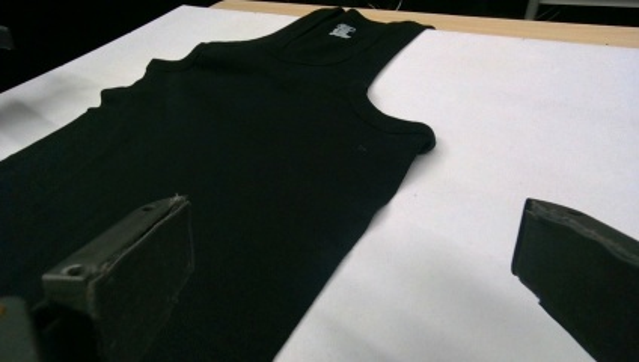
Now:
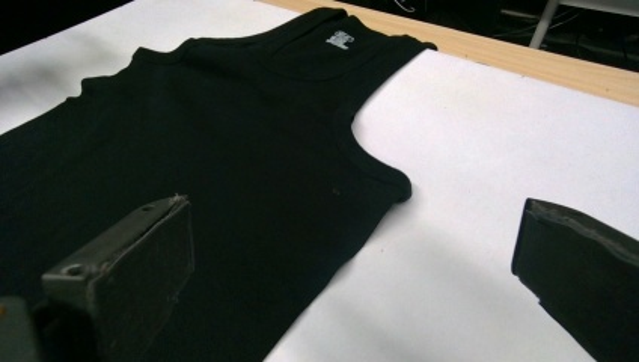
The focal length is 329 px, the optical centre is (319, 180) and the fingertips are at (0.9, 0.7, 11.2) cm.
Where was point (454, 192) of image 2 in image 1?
[477, 137]
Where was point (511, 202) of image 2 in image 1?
[534, 141]
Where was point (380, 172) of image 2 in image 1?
[402, 127]
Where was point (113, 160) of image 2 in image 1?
[138, 153]
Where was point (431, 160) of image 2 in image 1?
[449, 115]
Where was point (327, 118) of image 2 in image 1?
[342, 92]
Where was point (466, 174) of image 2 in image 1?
[486, 121]
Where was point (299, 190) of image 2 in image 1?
[324, 153]
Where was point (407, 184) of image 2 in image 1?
[431, 133]
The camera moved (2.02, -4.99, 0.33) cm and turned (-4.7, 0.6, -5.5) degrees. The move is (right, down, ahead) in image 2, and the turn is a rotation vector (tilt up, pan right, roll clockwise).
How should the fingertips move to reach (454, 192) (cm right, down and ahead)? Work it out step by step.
In image 1: (477, 137)
Lens distortion: small
Corrected for the turn = (477, 137) rotated by (4.7, -0.6, 5.5) degrees = (479, 125)
Parallax in y = 125 - 192 = -67 px
Pixels from centre = 125 - 180 = -55 px
Depth = (focal length × move down - pixels from centre × move ahead) / parallax = (329 × (-4.99) - (-55) × 0.33) / (-67) = (-1641.71 - (-18.15)) / (-67) = -1623.56 / (-67) = 24.2 cm
Right of the camera = (x - centre x) × depth / focal length = (454 - 319) × 24.2 / 329 = 9.9 cm
Down from the camera = (y - centre y) × depth / focal length = (192 - 180) × 24.2 / 329 = 0.9 cm
From the fingertips = (right, down, depth) - fingertips = (9.9, 0.9, 24.2) - (0.9, 0.7, 11.2) = (9.0, 0.2, 13.0) cm
Between the fingers? no
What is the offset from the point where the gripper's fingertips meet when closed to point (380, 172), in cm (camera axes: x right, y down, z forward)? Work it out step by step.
In image 1: (402, 127)
Lens distortion: small
Corrected for the turn = (402, 127) rotated by (4.7, -0.6, 5.5) degrees = (406, 107)
Parallax in y = 107 - 172 = -65 px
Pixels from centre = 107 - 180 = -73 px
Depth = (focal length × move down - pixels from centre × move ahead) / parallax = (329 × (-4.99) - (-73) × 0.33) / (-65) = (-1641.71 - (-24.09)) / (-65) = -1617.62 / (-65) = 24.9 cm
Right of the camera = (x - centre x) × depth / focal length = (380 - 319) × 24.9 / 329 = 4.6 cm
Down from the camera = (y - centre y) × depth / focal length = (172 - 180) × 24.9 / 329 = -0.6 cm
From the fingertips = (right, down, depth) - fingertips = (4.6, -0.6, 24.9) - (0.9, 0.7, 11.2) = (3.7, -1.3, 13.7) cm
Between the fingers? no
